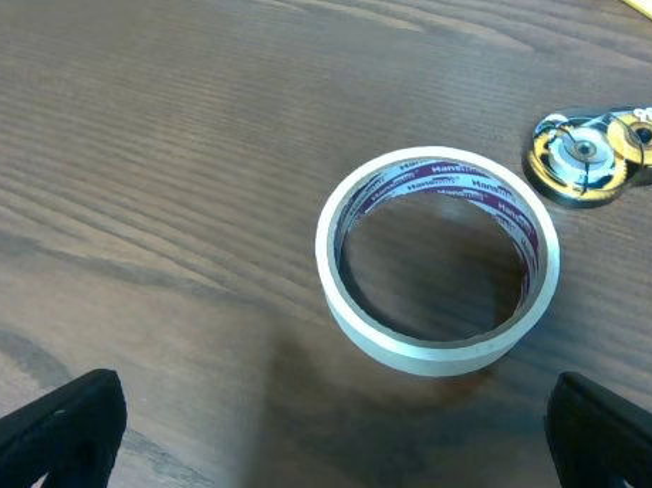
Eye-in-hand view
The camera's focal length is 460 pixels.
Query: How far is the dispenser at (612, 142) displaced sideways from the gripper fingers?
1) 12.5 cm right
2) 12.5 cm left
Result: 1
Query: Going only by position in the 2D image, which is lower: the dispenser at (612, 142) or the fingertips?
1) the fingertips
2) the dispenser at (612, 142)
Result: 1
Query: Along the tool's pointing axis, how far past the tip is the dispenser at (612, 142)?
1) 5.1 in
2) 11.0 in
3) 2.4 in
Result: 1
